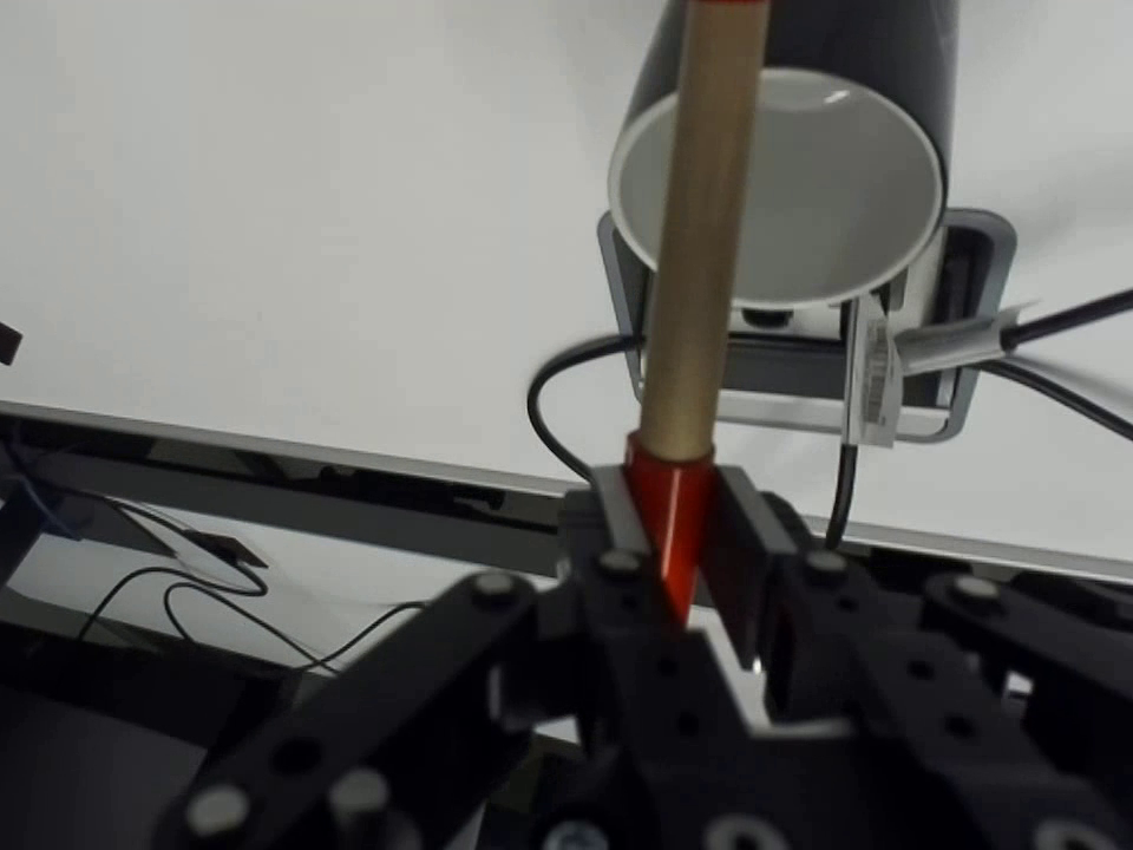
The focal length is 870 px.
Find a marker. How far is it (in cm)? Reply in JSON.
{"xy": [700, 226], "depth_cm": 13.7}
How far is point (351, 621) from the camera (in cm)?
109.5
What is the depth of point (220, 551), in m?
1.000
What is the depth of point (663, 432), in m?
0.154
